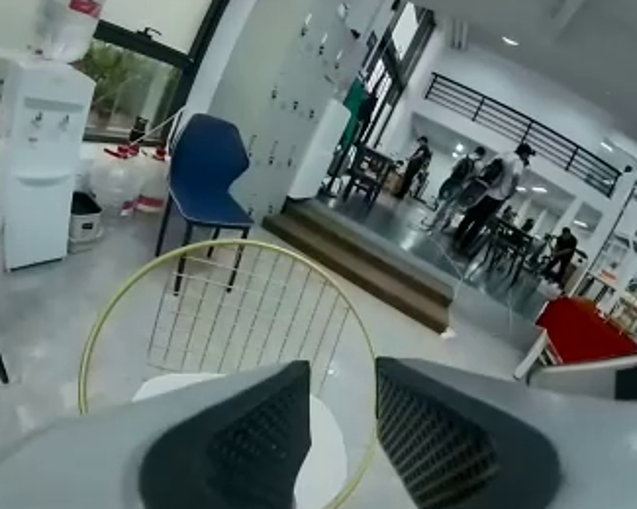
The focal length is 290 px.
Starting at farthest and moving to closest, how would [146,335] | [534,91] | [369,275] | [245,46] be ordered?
1. [534,91]
2. [369,275]
3. [245,46]
4. [146,335]

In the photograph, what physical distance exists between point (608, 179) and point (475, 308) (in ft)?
14.63

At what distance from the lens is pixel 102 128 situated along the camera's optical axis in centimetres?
165.0

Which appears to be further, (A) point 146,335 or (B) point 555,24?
(B) point 555,24

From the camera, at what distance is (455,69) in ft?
15.12

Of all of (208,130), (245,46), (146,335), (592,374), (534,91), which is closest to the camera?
(592,374)

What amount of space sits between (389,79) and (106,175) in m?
4.91

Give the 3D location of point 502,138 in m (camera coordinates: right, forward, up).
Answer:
(3.318, 4.521, 2.053)

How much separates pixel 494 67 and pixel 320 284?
534.9cm

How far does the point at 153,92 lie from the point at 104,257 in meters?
1.26

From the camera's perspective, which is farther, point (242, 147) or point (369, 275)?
point (369, 275)

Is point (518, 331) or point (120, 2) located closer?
point (120, 2)

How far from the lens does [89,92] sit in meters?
0.88

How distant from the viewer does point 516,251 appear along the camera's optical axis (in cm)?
383.9

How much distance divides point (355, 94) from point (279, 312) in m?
2.54

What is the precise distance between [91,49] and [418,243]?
136.88 inches

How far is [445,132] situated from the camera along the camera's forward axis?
4824 millimetres

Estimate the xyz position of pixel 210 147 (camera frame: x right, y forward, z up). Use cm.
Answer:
(-57.8, 146.6, 55.8)

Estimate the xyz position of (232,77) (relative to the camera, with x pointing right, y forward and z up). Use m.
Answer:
(-0.588, 1.730, 1.166)

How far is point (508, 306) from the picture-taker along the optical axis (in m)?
2.72

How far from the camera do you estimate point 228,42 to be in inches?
66.32

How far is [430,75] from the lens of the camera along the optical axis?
477.9 centimetres

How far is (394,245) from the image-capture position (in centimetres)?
293.2
